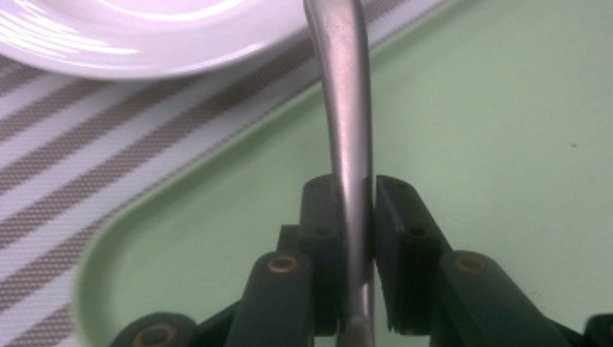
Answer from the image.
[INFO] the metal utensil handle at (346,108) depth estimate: 9.7 centimeters
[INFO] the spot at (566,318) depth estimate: 14.2 centimeters
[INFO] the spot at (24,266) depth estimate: 14.5 centimeters
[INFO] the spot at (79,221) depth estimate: 15.2 centimeters
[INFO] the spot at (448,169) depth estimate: 16.1 centimeters
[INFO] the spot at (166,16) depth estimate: 18.3 centimeters
